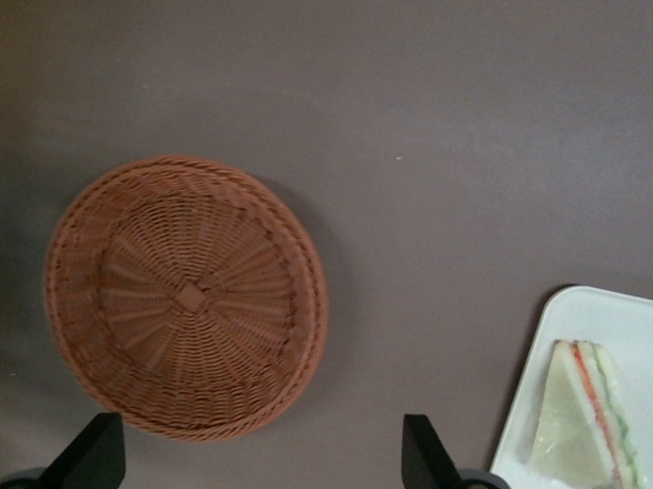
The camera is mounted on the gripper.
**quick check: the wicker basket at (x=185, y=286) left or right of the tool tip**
left

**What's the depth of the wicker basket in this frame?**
51.2 cm

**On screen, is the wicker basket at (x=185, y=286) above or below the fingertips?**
above

